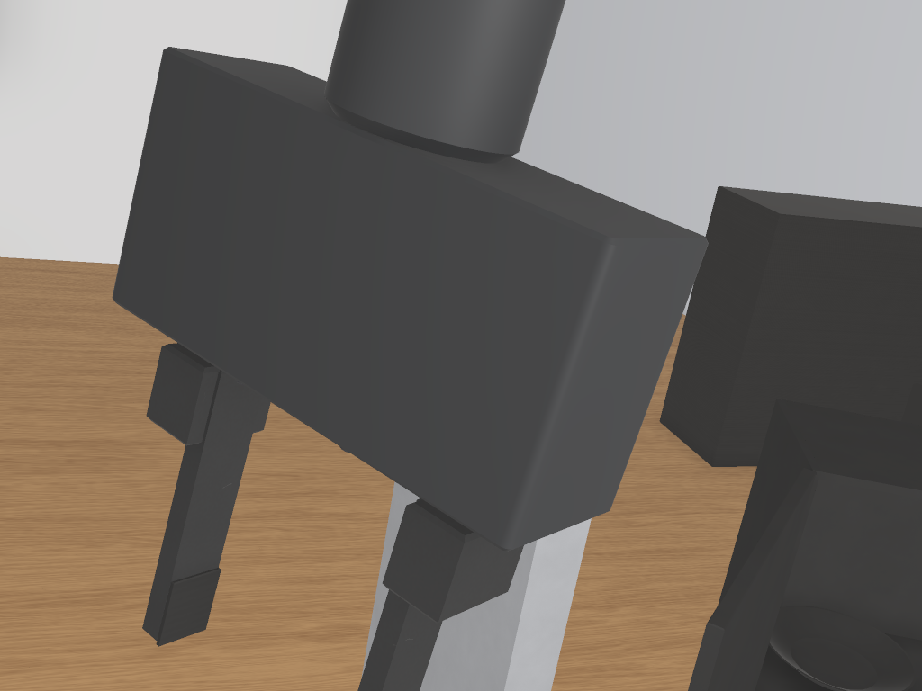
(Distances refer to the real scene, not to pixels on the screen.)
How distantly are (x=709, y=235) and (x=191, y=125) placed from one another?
3.240 metres

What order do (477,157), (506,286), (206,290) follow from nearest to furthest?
1. (506,286)
2. (477,157)
3. (206,290)

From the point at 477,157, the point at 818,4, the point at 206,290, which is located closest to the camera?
the point at 477,157

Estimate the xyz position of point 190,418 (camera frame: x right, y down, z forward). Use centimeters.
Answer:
(-6.6, 1.8, 28.2)

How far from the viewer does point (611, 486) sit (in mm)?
246

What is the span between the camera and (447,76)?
22.5 cm

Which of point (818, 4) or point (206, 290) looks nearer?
point (206, 290)

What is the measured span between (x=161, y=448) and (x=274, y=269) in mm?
2720

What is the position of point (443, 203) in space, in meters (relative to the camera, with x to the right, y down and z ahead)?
(-0.003, -0.027, 0.222)

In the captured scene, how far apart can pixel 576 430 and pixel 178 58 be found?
0.414 ft

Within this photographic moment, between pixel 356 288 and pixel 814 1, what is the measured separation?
439.9cm

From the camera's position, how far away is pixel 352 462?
2.972 meters

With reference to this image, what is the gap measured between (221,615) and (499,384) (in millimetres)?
2144

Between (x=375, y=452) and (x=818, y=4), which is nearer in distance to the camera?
(x=375, y=452)

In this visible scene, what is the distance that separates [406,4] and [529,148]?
17.237ft

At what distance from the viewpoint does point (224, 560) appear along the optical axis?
243.3cm

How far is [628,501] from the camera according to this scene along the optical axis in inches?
119.60

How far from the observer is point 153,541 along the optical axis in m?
2.455

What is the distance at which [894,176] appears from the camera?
4077mm

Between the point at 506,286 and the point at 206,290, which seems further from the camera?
the point at 206,290

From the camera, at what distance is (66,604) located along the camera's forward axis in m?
2.193

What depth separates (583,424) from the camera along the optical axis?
222mm

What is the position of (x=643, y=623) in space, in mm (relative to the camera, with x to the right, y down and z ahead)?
(392, 597, 2484)
